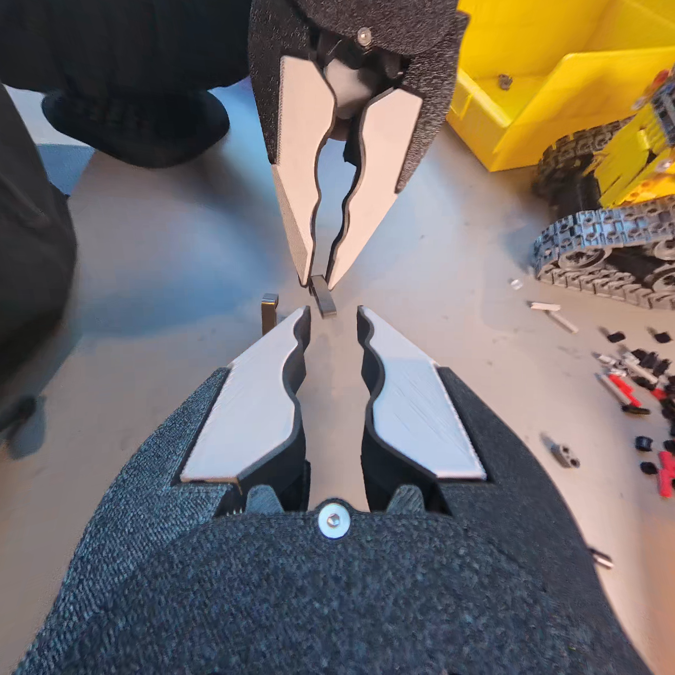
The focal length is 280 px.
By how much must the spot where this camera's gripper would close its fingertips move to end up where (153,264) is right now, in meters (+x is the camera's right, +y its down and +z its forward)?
(-0.147, -0.044, 0.074)

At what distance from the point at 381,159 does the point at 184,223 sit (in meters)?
0.19

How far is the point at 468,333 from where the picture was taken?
222 millimetres

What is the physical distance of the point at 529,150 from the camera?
0.30 meters

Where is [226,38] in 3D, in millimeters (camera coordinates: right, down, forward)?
(-82, -220, 208)

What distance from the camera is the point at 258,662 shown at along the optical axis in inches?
1.47

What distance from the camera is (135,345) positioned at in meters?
0.20

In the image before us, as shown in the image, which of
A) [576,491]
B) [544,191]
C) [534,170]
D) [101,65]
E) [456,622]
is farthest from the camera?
[534,170]

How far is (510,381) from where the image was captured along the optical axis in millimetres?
207

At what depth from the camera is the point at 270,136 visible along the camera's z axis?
0.13 m

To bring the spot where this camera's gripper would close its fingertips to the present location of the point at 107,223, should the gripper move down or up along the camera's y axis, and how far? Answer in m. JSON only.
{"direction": "up", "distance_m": 0.083}

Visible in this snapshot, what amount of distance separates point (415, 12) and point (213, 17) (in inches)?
6.73

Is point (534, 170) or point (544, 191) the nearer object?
point (544, 191)

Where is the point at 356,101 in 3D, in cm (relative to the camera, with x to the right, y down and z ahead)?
(1.0, -12.5, 15.0)

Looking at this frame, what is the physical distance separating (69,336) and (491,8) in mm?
558

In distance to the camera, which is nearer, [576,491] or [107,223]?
[576,491]

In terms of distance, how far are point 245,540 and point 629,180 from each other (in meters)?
0.32

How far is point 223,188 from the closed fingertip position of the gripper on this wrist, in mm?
205

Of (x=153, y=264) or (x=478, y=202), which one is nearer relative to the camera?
(x=153, y=264)

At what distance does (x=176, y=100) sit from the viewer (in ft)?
0.92

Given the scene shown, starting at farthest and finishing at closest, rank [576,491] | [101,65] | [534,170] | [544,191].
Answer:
[534,170], [544,191], [101,65], [576,491]

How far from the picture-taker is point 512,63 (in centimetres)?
39.5

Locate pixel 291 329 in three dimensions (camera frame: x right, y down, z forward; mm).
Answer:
(-18, -3, 114)

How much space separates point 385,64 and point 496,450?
15.8 centimetres

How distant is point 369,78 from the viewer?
0.14 meters

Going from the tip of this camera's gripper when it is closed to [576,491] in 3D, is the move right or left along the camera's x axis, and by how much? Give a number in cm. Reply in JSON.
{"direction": "right", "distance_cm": 15.0}

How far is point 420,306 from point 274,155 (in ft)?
0.49
